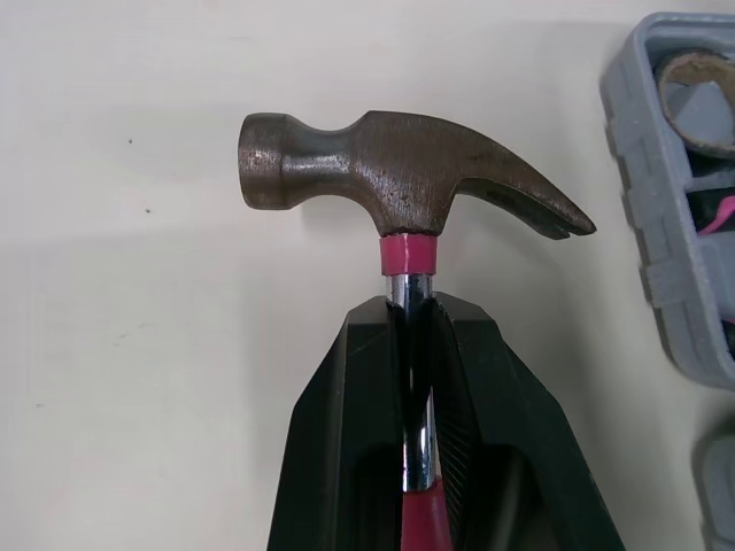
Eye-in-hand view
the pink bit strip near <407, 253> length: 1.2 centimeters.
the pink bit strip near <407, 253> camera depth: 9.6 centimeters.
